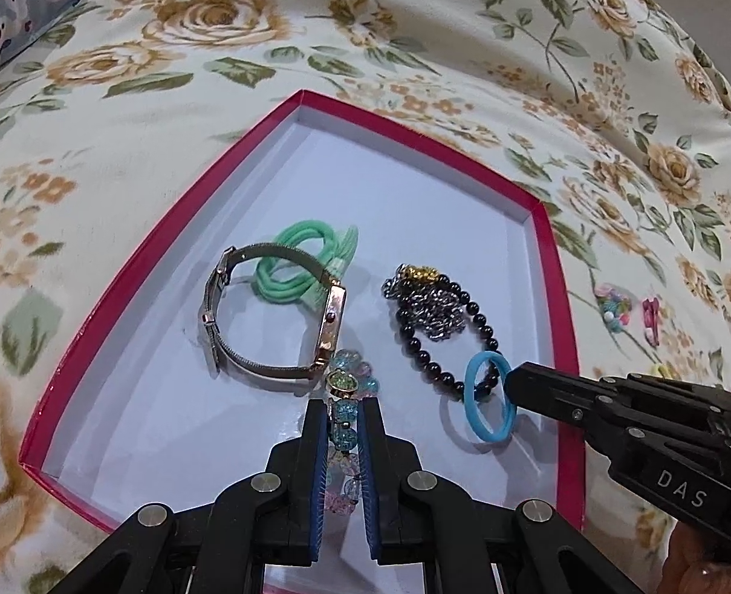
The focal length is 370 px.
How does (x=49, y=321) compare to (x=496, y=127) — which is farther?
(x=496, y=127)

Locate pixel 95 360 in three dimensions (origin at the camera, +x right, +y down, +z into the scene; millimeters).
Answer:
(-103, 23, 114)

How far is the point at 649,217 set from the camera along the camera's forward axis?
488 millimetres

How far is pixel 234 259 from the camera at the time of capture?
15.7 centimetres

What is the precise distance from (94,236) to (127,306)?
8.6 centimetres

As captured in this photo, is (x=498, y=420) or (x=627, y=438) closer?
(x=627, y=438)

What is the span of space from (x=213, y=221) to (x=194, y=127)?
0.422ft

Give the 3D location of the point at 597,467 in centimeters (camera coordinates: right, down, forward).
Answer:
(14.2, 9.9, 17.6)

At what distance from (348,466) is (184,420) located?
65mm

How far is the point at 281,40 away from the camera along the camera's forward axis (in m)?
0.375

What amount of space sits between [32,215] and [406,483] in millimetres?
260

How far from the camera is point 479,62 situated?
1.537ft

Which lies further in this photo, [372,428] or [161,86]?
[161,86]

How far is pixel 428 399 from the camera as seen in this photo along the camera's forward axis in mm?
168

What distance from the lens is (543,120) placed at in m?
0.492

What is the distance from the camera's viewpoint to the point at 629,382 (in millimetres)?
152

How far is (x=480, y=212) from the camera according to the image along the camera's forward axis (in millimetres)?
276

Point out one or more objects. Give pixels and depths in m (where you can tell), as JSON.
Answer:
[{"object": "silver chain", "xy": [433, 319]}, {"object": "green hair tie", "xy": [333, 265]}, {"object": "watch", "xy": [276, 319], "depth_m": 0.165}, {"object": "pastel glass-bead bracelet", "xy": [346, 434]}, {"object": "pink clip", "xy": [651, 319], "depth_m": 0.304}, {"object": "red-rimmed tray", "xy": [554, 276], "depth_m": 0.226}]
